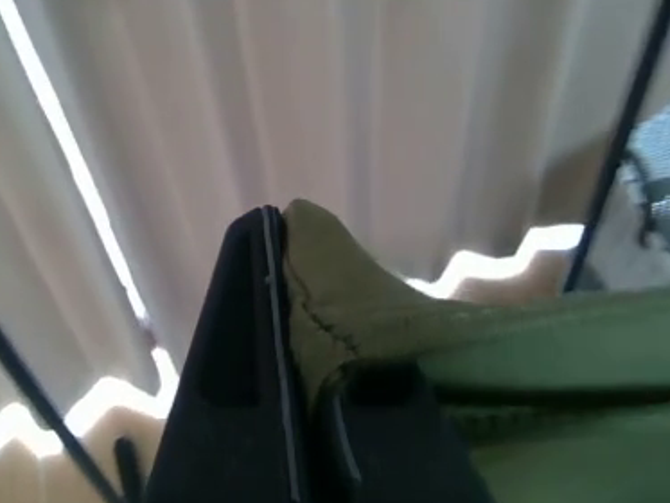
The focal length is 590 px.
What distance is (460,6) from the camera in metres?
0.833

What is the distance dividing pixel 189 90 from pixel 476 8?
41.8cm

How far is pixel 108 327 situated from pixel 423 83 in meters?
0.635

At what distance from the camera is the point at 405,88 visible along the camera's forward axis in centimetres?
88.8

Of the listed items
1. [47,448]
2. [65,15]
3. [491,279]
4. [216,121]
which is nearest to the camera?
[65,15]

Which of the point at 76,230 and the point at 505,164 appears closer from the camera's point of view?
the point at 76,230

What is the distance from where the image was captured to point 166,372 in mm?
1063

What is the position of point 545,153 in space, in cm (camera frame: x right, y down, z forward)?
(36.6, -17.4, 110.4)

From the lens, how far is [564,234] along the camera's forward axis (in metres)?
1.288

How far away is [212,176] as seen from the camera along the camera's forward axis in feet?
2.716

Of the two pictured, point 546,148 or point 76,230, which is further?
point 546,148

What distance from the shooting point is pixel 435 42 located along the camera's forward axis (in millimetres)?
857

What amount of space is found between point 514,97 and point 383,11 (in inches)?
12.00

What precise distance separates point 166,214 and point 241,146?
0.157 m

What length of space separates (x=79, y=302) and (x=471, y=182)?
70.8cm

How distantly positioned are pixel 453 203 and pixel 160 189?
53.7 centimetres

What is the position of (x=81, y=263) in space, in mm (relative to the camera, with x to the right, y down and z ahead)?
(-381, 17, 831)

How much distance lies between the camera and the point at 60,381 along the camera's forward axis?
994 mm

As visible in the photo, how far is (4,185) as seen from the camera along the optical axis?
2.374ft

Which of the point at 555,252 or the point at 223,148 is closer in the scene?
the point at 223,148

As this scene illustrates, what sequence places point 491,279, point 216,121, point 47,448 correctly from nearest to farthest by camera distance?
point 216,121 < point 47,448 < point 491,279

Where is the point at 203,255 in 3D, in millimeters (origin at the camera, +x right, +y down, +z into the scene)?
(-214, 7, 930)

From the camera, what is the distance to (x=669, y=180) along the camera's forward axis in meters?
1.025
